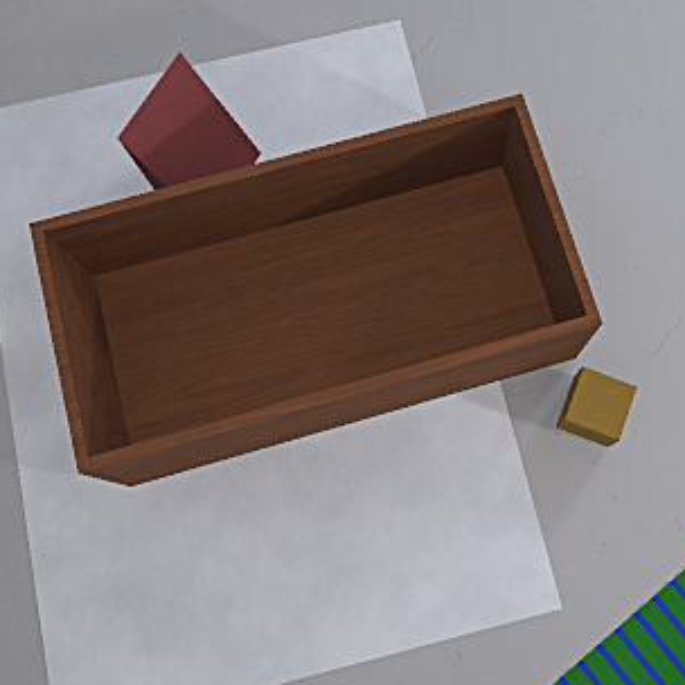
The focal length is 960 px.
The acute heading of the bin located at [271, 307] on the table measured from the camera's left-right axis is 15 deg.
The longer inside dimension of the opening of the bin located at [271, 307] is 268 mm.
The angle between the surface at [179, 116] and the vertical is 20 deg.
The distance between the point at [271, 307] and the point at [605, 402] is 211 mm.
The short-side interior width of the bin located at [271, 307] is 127 mm.
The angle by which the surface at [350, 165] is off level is 90 deg.
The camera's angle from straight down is 14 deg.
